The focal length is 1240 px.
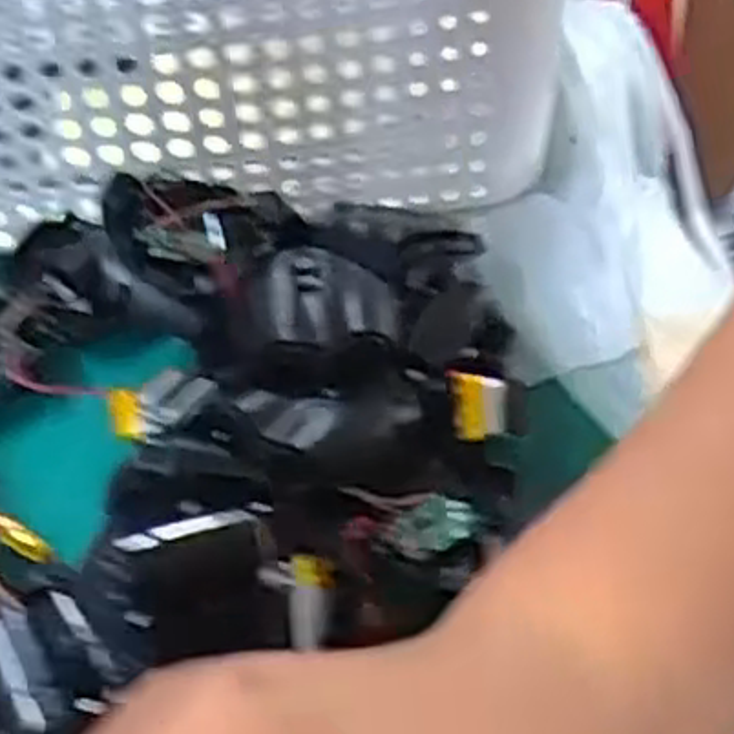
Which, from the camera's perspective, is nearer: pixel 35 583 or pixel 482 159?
pixel 35 583

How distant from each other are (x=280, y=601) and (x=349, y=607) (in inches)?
0.91

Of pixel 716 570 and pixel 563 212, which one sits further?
pixel 563 212

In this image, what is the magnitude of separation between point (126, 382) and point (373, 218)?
104 mm

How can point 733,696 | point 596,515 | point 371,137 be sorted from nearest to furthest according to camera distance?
1. point 733,696
2. point 596,515
3. point 371,137

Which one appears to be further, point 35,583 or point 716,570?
point 35,583

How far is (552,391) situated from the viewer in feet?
1.389

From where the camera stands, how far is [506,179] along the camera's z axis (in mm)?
476

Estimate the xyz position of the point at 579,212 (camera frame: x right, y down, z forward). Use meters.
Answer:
(0.078, -0.057, 0.469)

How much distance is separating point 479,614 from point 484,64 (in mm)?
236

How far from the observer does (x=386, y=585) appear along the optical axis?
1.141ft

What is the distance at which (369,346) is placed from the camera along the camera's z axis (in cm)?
38.9

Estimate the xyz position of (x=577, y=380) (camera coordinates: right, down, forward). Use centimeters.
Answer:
(6.9, 0.4, 42.4)

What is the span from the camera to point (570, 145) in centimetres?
48.3

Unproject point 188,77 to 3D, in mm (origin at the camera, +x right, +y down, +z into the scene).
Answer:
(-61, -99, 419)

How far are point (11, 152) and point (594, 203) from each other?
216mm

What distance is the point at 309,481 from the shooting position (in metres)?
0.362

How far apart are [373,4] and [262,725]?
28.1cm

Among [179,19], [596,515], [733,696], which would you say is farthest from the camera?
[179,19]

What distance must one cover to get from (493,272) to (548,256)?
0.89 inches

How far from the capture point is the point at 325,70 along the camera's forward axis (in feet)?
1.394

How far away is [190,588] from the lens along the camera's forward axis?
0.326m

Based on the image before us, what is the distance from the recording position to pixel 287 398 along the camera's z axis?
1.233 ft
